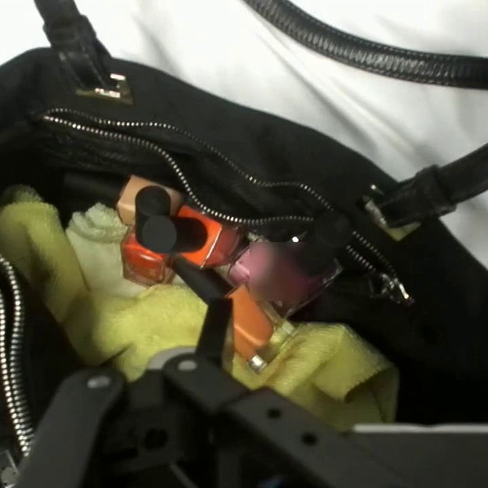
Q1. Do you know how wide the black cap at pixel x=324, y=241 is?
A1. About 1.6 cm

